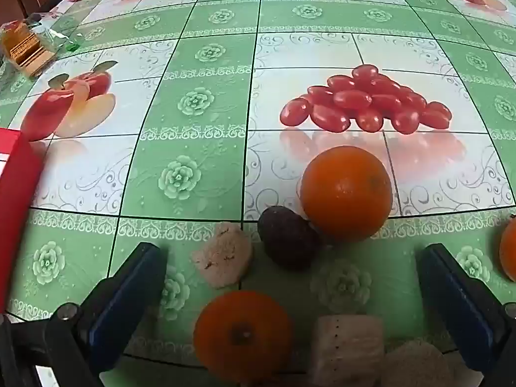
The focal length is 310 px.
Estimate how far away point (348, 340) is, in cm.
7.2
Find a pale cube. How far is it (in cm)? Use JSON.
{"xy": [347, 353], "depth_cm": 6.9}
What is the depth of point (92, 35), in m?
0.215
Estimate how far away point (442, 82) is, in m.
0.173
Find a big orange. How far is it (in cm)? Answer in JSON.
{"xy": [345, 192], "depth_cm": 9.6}
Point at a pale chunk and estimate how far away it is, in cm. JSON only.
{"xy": [224, 253], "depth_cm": 10.0}
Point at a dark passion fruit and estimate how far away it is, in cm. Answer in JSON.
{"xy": [288, 236], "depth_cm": 10.2}
